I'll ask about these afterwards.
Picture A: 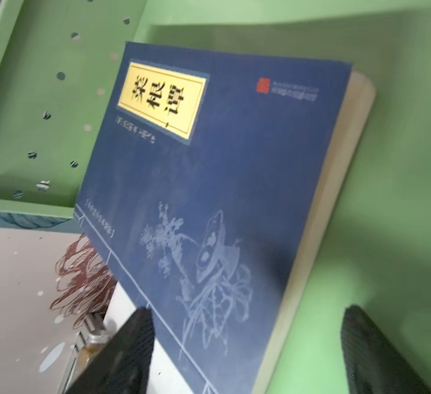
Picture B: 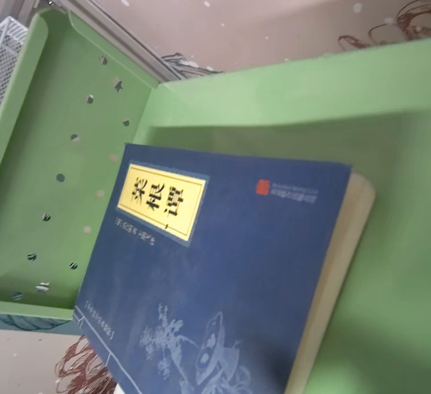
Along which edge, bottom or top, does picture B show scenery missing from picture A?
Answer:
top
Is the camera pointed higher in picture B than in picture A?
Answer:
yes
